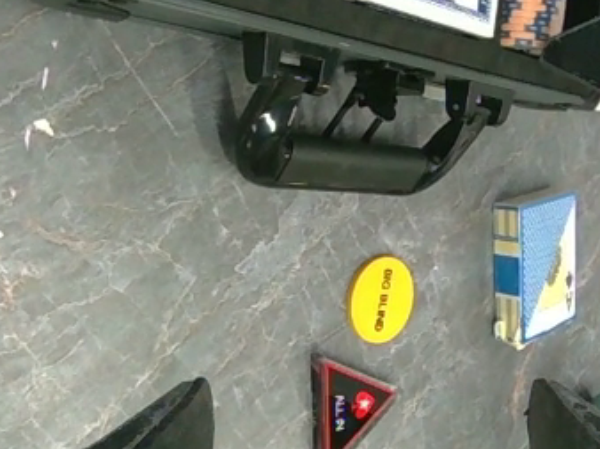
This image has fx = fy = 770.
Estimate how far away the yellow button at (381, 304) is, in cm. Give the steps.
Physical span ≈ 4.7 cm
Edge pixels: (381, 256), (381, 341)
Span in the image = 341 − 256 = 85 px
Depth = focal length × physical span / span in the image = 770 × 4.7 / 85 = 42.6 cm
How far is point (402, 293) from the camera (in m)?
0.431
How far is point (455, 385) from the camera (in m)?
0.484
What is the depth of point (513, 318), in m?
0.492
